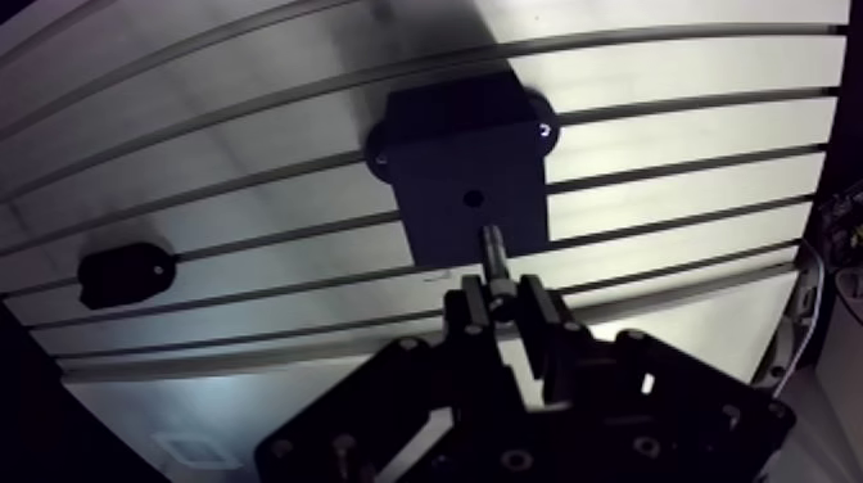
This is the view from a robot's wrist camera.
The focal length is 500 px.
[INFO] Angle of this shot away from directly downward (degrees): 39°
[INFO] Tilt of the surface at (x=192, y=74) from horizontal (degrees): 0°
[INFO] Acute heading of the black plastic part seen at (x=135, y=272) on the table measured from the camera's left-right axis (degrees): 8°
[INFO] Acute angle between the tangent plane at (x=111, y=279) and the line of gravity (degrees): 58°
